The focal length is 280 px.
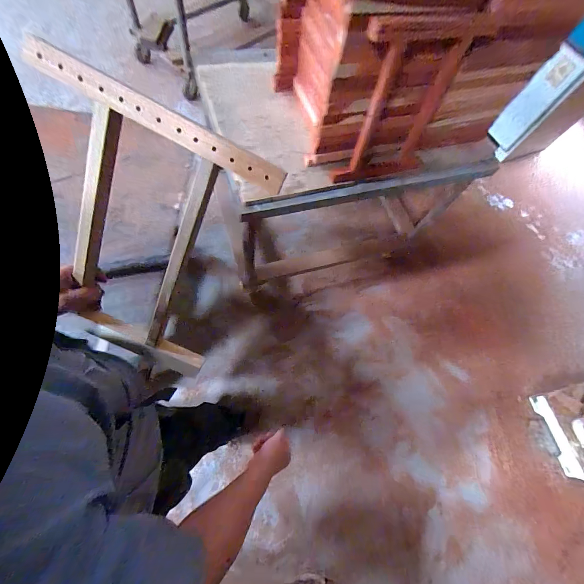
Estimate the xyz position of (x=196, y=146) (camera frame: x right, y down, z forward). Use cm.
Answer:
(-11.8, -18.1, 34.9)

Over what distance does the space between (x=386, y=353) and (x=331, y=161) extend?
954 millimetres

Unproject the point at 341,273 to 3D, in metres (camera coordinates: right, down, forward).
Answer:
(0.271, -0.101, 1.521)

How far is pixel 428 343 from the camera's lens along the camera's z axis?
4.886ft

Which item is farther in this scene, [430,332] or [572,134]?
[572,134]

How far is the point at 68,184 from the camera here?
1.286ft

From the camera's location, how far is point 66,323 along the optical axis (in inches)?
18.90

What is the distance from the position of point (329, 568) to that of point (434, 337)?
1.113 metres

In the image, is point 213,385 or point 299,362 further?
point 299,362

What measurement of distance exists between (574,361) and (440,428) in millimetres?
986

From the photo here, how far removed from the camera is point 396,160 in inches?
36.90

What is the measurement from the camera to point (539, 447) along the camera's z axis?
1.327m

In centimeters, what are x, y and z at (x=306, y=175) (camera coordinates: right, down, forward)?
(4.6, -36.9, 89.1)

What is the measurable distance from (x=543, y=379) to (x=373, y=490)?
1086 mm

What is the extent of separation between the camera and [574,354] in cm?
160.3

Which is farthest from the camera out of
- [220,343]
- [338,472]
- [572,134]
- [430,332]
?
[572,134]

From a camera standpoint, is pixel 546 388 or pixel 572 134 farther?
pixel 572 134

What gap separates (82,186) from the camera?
396 millimetres

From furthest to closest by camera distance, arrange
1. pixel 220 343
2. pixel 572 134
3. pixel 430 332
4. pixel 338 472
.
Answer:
pixel 572 134
pixel 430 332
pixel 220 343
pixel 338 472

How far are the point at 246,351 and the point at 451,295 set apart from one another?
123.6cm

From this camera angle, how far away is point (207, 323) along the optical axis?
1.381 metres

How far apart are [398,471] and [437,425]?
0.285 meters

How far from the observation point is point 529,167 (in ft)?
6.743
